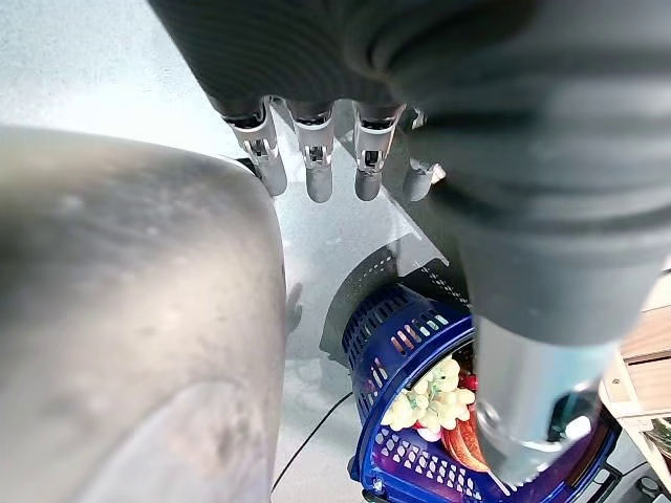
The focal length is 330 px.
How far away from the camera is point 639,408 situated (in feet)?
1.360

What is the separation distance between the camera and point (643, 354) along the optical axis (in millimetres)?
431

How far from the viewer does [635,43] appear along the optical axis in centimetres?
3.7

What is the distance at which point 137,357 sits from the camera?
0.329 feet

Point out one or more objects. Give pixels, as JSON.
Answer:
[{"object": "basket", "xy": [384, 333]}, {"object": "grapes", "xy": [432, 398]}]

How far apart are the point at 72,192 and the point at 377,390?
433mm

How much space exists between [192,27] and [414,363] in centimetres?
43.6

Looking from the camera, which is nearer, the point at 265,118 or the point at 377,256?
the point at 265,118

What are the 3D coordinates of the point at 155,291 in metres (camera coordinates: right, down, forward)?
(-0.062, 0.007, 0.110)

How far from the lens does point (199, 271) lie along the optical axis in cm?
12.2

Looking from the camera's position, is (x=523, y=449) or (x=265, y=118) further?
(x=265, y=118)

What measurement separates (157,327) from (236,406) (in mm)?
42

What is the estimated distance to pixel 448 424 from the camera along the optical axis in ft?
1.636

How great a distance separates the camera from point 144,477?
0.094m

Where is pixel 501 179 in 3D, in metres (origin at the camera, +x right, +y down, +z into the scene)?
(0.026, -0.015, 0.054)

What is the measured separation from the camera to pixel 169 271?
11.5cm

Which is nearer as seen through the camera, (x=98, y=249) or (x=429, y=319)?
(x=98, y=249)

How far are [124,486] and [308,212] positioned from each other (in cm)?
63.4
